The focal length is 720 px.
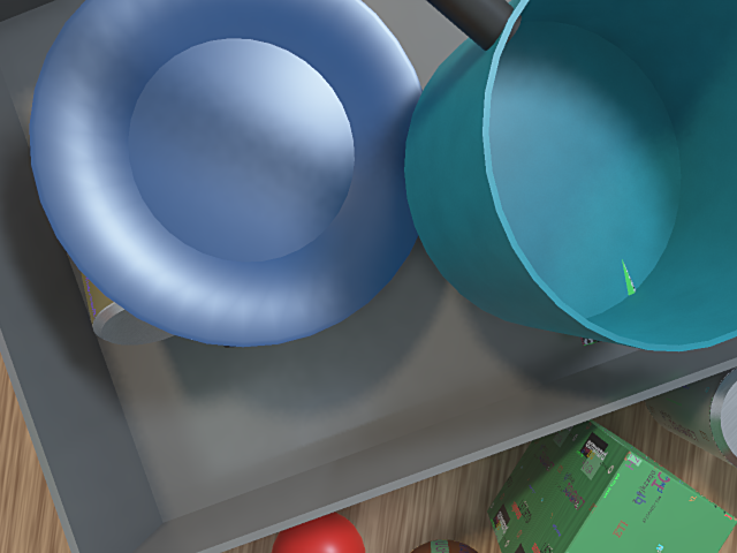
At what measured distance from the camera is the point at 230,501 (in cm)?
51.1

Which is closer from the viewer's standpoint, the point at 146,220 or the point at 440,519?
the point at 146,220

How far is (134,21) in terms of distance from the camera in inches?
16.30

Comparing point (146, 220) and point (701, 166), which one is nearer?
point (146, 220)

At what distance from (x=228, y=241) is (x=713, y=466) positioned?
1.224 ft

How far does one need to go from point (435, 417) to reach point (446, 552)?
0.299 feet

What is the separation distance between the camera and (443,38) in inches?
20.50

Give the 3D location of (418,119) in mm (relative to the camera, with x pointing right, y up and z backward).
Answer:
(28, 89, -407)

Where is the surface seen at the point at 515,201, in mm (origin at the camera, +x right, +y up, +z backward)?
(90, 46, -437)

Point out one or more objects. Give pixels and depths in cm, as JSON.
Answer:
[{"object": "plate", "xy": [228, 160], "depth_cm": 43.6}, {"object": "pot", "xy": [625, 164], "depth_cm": 45.8}]

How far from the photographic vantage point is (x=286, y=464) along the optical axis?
0.522 meters

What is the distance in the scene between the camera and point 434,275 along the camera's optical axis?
51.8cm

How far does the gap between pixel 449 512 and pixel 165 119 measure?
33.2cm

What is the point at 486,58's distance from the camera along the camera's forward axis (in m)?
0.320

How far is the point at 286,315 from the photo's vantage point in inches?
17.11

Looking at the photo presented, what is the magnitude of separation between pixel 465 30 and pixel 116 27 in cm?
21.1

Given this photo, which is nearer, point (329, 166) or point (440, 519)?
point (329, 166)

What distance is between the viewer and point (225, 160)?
1.428 feet
